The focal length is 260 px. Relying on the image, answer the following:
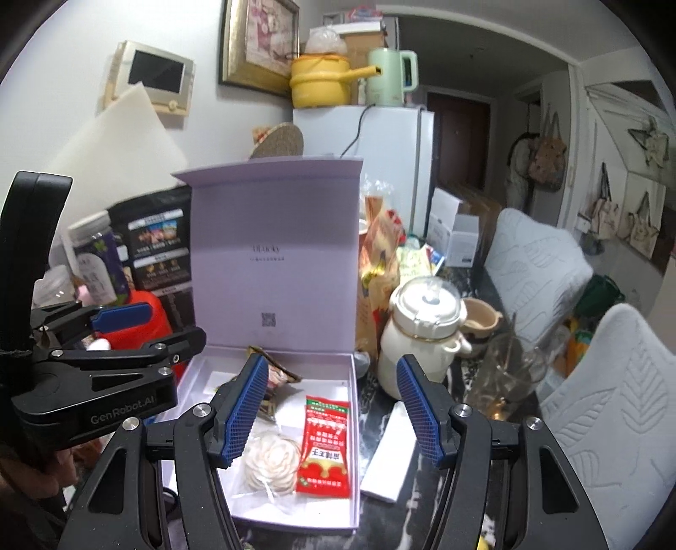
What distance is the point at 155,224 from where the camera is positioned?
290mm

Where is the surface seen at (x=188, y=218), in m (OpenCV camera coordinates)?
(-0.195, -0.094, 0.306)

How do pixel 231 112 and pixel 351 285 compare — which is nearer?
pixel 351 285

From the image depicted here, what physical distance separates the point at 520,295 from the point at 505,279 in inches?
3.89

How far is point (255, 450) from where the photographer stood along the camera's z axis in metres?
0.240

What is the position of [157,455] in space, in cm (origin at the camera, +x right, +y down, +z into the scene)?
(-6.0, 5.7, 6.0)

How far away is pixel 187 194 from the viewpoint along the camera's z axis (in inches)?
11.79

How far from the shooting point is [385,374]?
1.058 ft

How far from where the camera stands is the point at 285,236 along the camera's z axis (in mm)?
306

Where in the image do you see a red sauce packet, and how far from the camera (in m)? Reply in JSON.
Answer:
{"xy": [324, 449], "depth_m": 0.249}

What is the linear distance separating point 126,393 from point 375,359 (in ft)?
1.023

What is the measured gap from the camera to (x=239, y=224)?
30.4 centimetres

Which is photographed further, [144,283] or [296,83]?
[296,83]

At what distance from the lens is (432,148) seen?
75.4 centimetres

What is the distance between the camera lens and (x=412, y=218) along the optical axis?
0.885 meters

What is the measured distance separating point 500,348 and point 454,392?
0.339ft

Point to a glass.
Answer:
(503, 372)

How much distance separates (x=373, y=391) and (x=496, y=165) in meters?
3.536

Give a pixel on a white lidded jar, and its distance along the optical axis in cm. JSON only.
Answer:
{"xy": [423, 334], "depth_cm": 26.3}

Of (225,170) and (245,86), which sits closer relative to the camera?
(225,170)

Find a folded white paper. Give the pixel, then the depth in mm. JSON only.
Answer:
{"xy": [391, 453], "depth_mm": 245}
